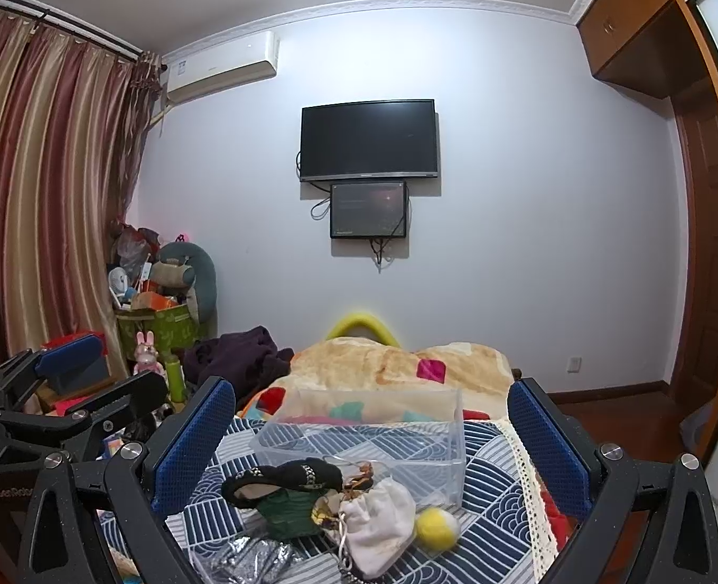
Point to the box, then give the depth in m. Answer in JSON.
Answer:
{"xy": [374, 438], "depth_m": 0.455}

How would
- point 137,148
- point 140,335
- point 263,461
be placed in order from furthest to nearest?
point 137,148 → point 140,335 → point 263,461

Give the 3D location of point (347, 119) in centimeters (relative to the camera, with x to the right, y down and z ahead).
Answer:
(-6.4, -90.9, 155.3)

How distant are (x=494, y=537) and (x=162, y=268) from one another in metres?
2.055

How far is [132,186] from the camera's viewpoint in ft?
6.080

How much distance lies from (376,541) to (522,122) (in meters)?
1.904

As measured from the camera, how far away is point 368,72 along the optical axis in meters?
1.566

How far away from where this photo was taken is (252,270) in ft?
6.024

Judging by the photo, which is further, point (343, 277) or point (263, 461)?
point (343, 277)

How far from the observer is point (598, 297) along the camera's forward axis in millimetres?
1504

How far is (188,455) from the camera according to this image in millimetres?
78

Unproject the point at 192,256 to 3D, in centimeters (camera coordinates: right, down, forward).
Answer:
(-100.1, -21.1, 177.6)

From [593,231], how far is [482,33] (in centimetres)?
135.5

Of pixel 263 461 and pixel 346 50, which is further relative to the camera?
pixel 346 50

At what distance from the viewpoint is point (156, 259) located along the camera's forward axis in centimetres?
183.1

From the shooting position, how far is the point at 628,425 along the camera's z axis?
4.036 ft

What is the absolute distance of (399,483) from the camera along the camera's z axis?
30.7 cm

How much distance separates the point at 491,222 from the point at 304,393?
1424 millimetres
